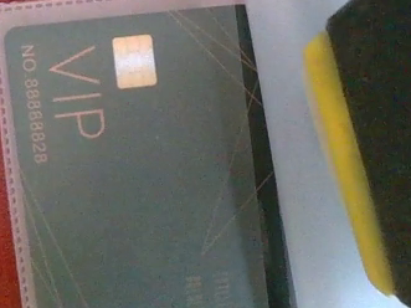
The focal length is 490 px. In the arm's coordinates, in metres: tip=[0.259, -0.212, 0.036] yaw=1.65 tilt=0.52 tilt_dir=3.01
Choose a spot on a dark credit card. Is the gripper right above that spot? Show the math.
Dark credit card: at (139, 224)
Going straight down, the gripper lands at: (193, 273)
Offset right in the picture ≈ -0.012 m
Offset up in the picture ≈ 0.011 m
Picture right, in the arm's axes = (cos(yaw), sin(yaw)) = (cos(1.65), sin(1.65)) = (-0.079, 0.997)
Picture up, in the arm's axes = (-sin(yaw), cos(yaw)) = (-0.997, -0.079)
Move = offset right × picture right + offset up × picture up = -0.012 × (-0.079, 0.997) + 0.011 × (-0.997, -0.079) = (-0.010, -0.013) m
Goal = tip + move = (0.259, -0.212) + (-0.010, -0.013) = (0.249, -0.225) m
Distance to move = √((-0.010)² + (-0.013)²) = 0.016 m
Lined up (within 0.02 m)? 0.016 < 0.02, so yes
